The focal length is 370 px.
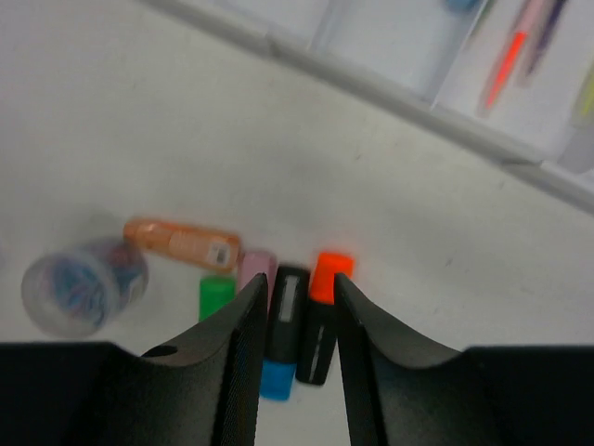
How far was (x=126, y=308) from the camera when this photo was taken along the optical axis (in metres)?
0.28

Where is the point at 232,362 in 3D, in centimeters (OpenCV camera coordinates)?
(-1.5, 2.7, 7.4)

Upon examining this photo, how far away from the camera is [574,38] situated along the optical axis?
0.728ft

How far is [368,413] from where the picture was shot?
6.6cm

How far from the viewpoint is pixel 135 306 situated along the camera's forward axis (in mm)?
279

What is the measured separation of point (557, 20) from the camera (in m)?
0.22

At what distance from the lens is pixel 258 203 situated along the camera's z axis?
26.0cm

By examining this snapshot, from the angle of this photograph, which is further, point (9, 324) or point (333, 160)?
point (9, 324)

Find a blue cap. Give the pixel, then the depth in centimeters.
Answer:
[277,380], 26.5 centimeters

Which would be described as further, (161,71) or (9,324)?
(9,324)

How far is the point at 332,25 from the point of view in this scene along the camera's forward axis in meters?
0.23

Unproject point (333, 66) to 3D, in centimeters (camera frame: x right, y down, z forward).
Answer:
(1.9, -10.6, 23.7)

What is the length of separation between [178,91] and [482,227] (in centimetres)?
22.9

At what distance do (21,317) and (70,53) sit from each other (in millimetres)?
207

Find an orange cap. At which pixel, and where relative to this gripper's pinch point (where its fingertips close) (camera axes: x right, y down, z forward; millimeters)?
(326, 278), offset (16, 16, 103)

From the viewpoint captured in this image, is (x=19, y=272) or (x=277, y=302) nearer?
(x=277, y=302)

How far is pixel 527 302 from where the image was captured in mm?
266

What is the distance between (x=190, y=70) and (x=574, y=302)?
1.043 ft

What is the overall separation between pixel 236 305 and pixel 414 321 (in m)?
0.20
